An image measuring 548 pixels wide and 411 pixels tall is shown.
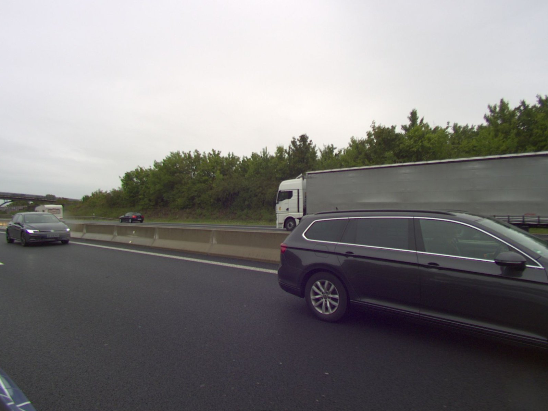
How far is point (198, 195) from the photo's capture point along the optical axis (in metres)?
50.8

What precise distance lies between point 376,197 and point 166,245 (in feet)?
41.5

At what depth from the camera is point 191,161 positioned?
54.1 metres

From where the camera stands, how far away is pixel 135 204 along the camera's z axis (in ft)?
208

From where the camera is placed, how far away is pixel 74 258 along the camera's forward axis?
10.8m

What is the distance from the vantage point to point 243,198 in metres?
44.0

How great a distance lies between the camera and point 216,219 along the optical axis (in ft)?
148

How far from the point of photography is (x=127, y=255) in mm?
11297

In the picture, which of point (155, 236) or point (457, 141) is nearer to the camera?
point (155, 236)

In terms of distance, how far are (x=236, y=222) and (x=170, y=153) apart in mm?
22273

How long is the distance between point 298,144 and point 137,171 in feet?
130

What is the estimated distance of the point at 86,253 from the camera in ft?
39.4

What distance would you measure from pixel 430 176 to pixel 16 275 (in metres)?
18.0

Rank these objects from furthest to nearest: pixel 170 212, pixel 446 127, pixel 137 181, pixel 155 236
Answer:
pixel 137 181, pixel 170 212, pixel 446 127, pixel 155 236

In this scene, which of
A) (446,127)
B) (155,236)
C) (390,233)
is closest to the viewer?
(390,233)

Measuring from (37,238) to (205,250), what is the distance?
30.3 feet

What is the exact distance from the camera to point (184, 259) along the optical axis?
10223 mm

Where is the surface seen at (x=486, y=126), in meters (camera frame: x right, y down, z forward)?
(19.93, -7.24, 32.51)

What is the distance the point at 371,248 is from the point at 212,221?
42109 millimetres

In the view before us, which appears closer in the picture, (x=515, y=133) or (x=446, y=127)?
(x=515, y=133)

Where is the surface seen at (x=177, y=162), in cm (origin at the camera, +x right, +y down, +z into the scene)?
(-1614, -702, 5654)

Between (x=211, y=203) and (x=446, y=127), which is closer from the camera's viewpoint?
(x=446, y=127)

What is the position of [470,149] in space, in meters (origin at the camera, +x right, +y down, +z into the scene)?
(19.89, -5.55, 35.10)
